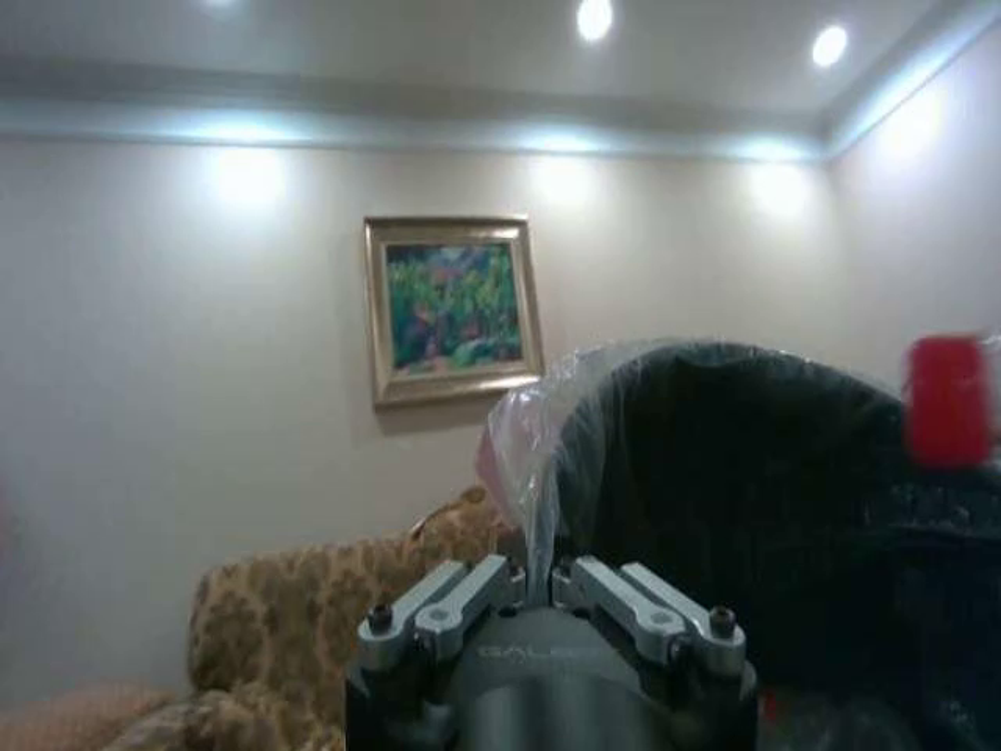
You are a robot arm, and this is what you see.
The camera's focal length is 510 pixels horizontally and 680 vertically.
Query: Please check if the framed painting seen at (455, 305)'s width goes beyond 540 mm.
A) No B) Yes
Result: B
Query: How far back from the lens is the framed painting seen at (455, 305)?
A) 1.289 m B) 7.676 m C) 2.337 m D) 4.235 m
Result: C
